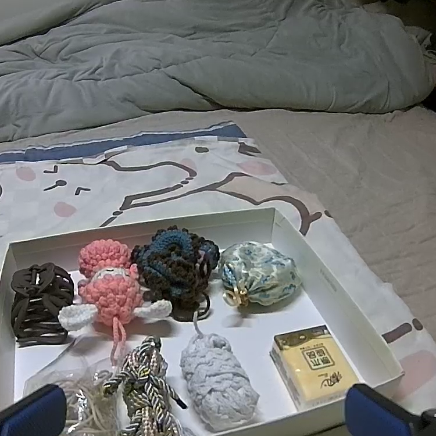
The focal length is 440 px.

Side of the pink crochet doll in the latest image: left.
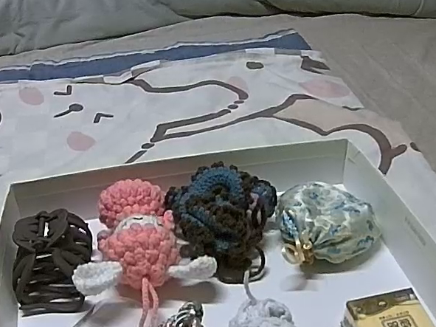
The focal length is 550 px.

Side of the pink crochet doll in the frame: left.
